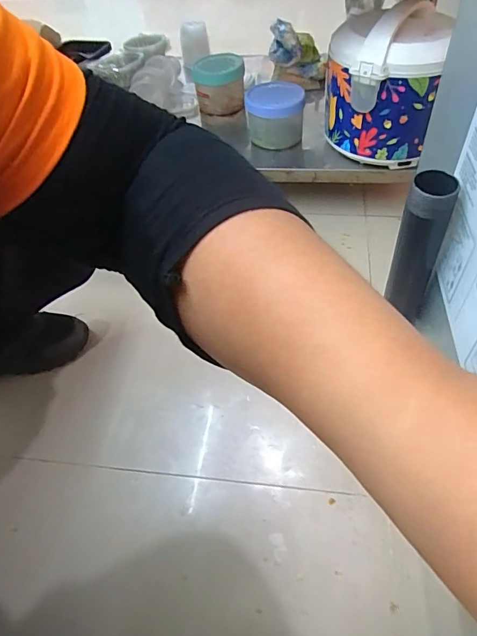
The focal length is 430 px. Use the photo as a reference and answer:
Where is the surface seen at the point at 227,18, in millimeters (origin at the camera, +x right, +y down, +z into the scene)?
(-42, -1130, 1501)

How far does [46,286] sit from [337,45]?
670mm

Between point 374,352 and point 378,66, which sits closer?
point 374,352

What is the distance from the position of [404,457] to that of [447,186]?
12.16 inches

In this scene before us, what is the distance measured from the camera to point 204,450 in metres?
0.66

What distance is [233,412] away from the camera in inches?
27.20

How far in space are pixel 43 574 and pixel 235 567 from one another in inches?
9.57

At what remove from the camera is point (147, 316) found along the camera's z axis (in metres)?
0.79

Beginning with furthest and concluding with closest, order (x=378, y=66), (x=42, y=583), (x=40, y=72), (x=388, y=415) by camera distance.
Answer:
(x=378, y=66) > (x=42, y=583) > (x=40, y=72) > (x=388, y=415)

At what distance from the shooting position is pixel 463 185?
0.36 meters

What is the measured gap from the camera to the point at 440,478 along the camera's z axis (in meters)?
0.11

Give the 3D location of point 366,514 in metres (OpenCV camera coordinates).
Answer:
(0.170, 0.255, 0.580)

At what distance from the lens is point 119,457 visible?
665mm

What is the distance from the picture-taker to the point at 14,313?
747 millimetres

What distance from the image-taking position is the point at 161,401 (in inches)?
28.22

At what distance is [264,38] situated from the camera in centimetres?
152.4

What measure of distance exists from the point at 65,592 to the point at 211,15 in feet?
5.79

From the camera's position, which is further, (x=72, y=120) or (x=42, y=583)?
(x=42, y=583)

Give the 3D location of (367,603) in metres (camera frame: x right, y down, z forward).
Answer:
(0.153, 0.332, 0.527)

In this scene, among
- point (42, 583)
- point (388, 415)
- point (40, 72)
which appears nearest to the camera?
point (388, 415)

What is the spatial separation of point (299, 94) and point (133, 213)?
72.5 centimetres

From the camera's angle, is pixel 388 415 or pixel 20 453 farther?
pixel 20 453

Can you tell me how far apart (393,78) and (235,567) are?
0.76 metres
